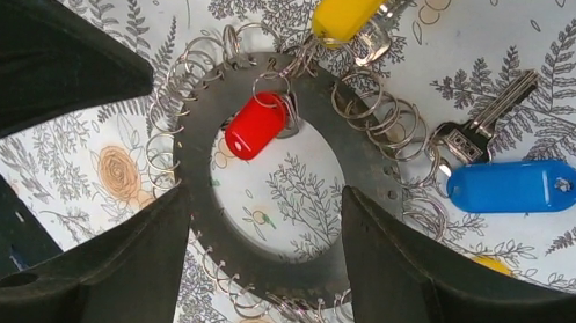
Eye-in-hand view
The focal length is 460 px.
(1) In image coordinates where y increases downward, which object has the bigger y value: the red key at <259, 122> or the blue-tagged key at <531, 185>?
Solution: the blue-tagged key
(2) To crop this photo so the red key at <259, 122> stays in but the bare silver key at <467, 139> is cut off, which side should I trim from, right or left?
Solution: right
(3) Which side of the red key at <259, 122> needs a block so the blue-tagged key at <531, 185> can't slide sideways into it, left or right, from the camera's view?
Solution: right
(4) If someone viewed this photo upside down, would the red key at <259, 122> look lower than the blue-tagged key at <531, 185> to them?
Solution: yes
